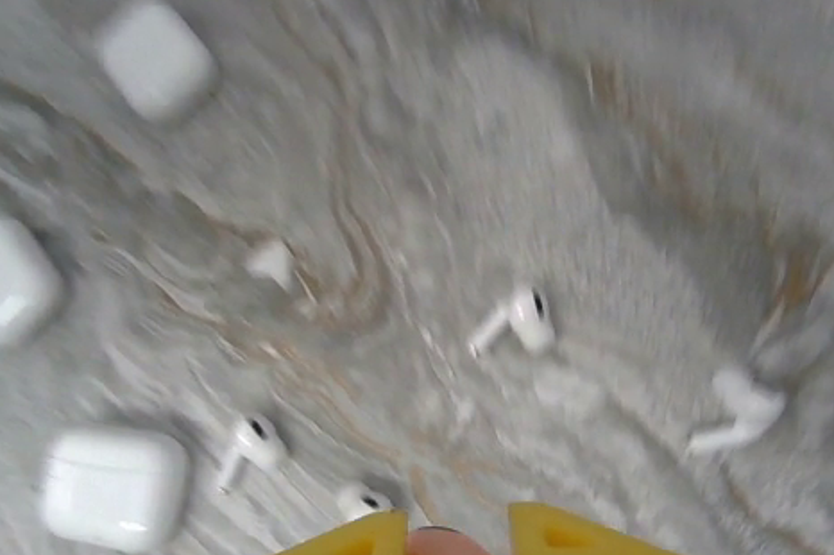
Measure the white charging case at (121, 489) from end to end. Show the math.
Physical size ≈ 5.7 cm
Edge pixels: (43, 481), (184, 496)
Size in pixels = √((184 − 43)² + (496 − 481)²) = 142 px
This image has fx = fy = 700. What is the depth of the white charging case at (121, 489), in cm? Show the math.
Depth = focal length × physical size ÷ size in pixels = 700 × 5.7 ÷ 142 = 28.1 cm
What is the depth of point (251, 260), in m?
0.296
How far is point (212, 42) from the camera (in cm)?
33.8
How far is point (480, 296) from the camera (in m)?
0.263
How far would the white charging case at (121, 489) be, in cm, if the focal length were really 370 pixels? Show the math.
Depth = focal length × physical size ÷ size in pixels = 370 × 5.7 ÷ 142 = 14.9 cm
